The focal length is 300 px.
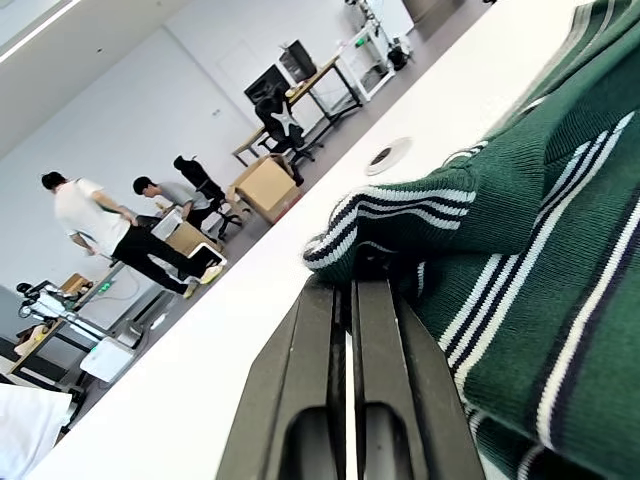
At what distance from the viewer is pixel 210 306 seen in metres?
0.503

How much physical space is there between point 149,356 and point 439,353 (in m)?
0.656

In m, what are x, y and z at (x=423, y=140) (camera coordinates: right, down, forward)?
(0.112, -0.146, 0.381)

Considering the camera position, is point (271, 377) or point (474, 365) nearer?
point (271, 377)

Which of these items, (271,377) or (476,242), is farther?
(476,242)

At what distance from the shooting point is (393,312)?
68mm

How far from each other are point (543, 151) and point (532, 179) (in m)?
0.012

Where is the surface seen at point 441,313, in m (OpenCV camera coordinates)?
(0.033, 0.017, 0.093)

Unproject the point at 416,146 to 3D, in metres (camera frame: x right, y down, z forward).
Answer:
(0.104, -0.139, 0.380)

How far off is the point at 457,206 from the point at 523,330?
0.037 meters

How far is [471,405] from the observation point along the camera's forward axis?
7.7 centimetres

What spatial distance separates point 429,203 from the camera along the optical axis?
0.082m

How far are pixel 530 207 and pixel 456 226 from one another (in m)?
0.031

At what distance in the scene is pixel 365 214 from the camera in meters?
0.080

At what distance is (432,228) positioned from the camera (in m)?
0.084

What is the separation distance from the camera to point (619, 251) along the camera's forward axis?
88mm

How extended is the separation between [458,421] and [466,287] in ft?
0.161

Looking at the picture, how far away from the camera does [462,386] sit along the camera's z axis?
80 millimetres

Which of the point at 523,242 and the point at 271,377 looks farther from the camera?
the point at 523,242

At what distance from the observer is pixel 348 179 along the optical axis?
463mm

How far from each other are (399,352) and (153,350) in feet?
2.170
